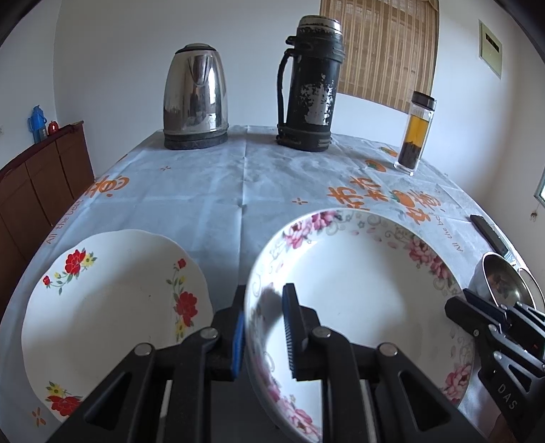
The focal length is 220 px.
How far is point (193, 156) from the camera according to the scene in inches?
15.77

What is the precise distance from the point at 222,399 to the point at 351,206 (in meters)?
0.281

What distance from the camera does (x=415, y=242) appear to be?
159 mm

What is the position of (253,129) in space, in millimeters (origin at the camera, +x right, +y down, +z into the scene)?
(-55, -266, 592)

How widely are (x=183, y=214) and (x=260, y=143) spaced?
0.308 m

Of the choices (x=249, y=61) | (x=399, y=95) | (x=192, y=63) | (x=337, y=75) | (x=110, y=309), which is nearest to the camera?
(x=110, y=309)

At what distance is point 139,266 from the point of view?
0.163m

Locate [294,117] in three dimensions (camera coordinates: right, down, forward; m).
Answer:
(0.050, -0.233, 0.448)

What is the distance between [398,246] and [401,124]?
206.4 cm

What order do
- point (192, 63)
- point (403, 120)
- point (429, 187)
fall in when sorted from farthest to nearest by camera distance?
point (403, 120)
point (429, 187)
point (192, 63)

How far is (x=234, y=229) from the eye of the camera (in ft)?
0.773

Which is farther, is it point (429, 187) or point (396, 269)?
point (429, 187)

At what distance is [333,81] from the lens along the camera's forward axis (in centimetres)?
39.0

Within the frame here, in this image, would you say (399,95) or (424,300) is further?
(399,95)

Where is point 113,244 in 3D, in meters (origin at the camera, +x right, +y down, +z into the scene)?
(-0.148, 0.019, 0.164)

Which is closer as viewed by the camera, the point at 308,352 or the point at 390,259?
the point at 308,352

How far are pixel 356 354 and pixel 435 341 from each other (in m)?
0.109

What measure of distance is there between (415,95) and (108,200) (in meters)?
0.664

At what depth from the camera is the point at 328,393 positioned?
0.048m

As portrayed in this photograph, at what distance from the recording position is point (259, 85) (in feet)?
4.749

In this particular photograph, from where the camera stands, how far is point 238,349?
0.071 m

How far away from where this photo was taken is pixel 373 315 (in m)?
0.133

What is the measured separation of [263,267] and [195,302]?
0.057 metres
